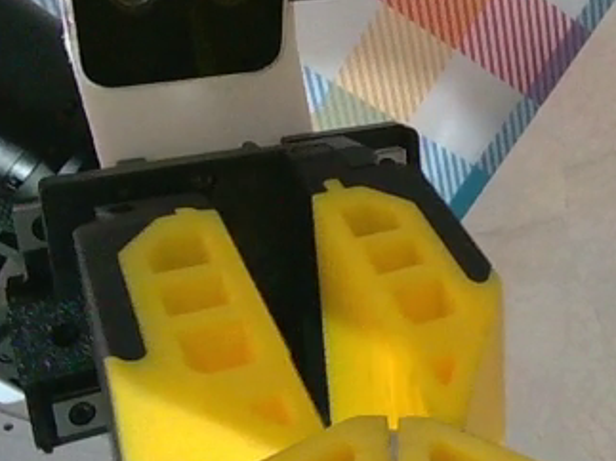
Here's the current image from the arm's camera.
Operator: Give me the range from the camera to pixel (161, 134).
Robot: Pixel (161, 134) sits 177 millimeters from the camera.
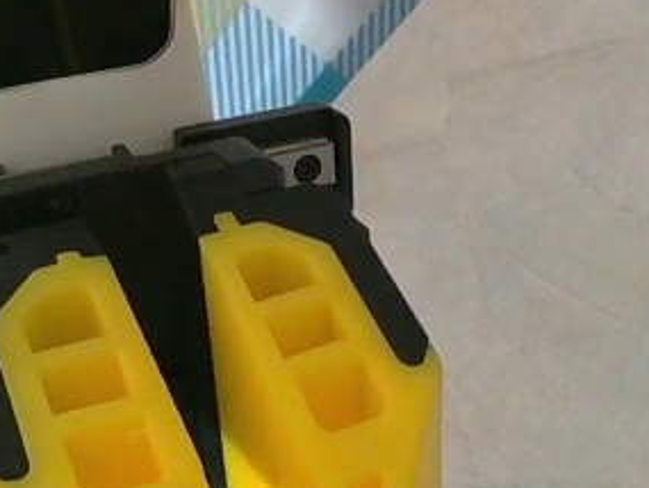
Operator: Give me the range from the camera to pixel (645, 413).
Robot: Pixel (645, 413) sits 386 millimeters from the camera.
